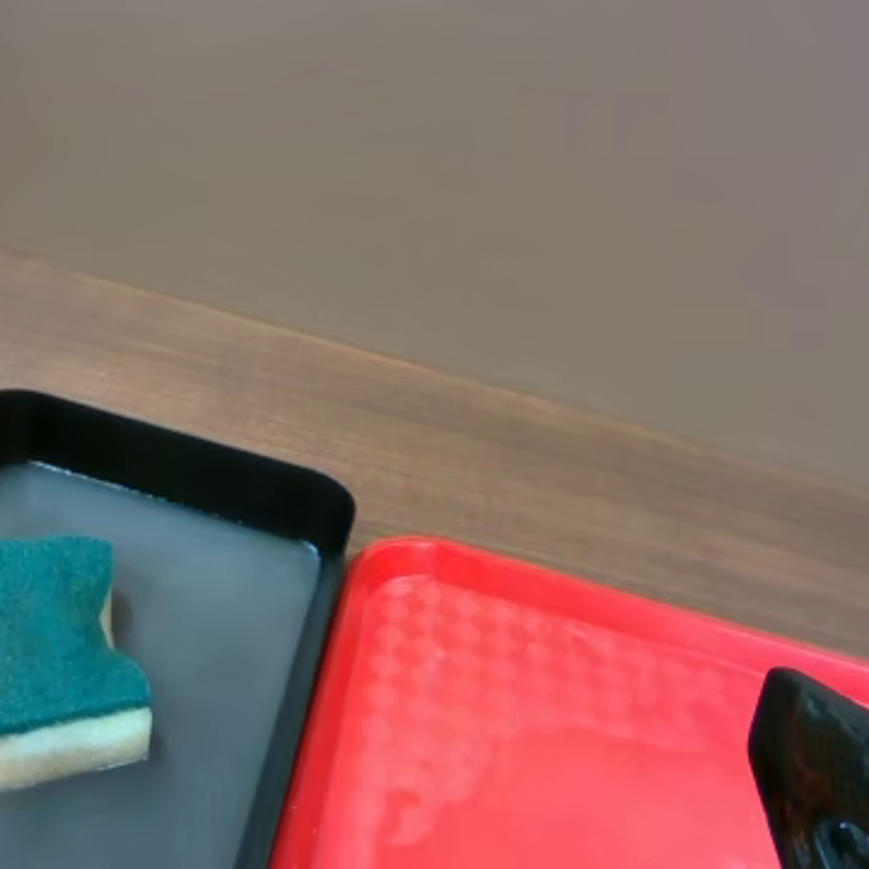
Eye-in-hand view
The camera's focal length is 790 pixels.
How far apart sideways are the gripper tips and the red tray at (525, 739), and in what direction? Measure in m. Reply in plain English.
Maybe 0.066 m to the right.
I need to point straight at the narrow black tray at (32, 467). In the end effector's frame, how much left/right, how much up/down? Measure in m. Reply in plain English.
It's 0.164 m to the left and 0.113 m down in the gripper's frame.
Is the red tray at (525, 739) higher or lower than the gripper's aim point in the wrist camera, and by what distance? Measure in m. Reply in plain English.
Around 0.178 m down, I think.
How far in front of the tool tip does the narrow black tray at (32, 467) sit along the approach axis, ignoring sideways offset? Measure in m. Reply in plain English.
0.271 m more.
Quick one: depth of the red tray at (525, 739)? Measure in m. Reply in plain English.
The depth is 0.317 m.
